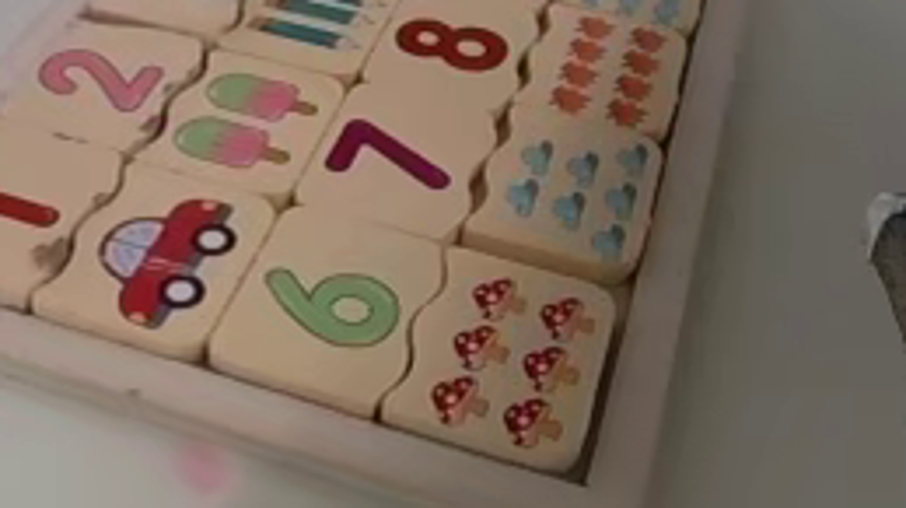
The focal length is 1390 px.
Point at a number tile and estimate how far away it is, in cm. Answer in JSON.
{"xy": [337, 285], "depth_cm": 21.0}
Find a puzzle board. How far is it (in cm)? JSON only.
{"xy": [330, 187], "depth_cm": 22.8}
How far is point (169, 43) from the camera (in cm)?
25.8
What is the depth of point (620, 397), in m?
0.198
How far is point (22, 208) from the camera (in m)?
0.221
